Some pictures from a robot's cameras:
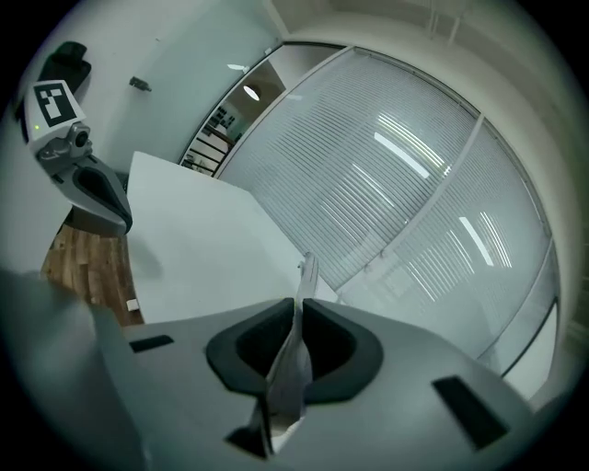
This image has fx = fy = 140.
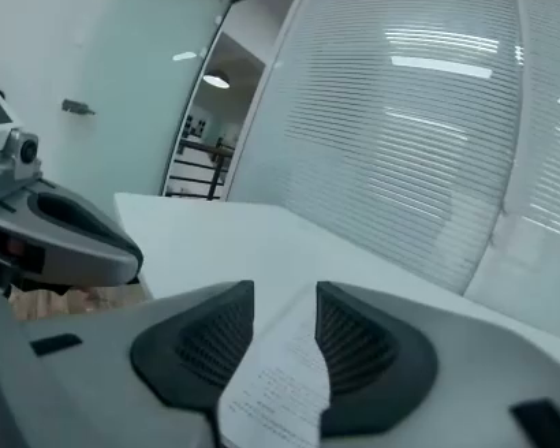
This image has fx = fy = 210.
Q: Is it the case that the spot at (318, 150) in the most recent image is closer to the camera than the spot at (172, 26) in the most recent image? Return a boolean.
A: True
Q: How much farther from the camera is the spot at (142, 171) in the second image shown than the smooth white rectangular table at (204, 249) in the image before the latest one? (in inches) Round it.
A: 44 inches
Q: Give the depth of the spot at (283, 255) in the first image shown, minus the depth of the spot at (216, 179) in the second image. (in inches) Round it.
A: -72 inches
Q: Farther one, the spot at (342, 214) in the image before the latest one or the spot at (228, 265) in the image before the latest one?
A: The spot at (342, 214) in the image before the latest one
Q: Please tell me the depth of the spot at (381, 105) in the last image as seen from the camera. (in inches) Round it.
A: Roughly 23 inches
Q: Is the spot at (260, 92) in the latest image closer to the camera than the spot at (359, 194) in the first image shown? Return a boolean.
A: False
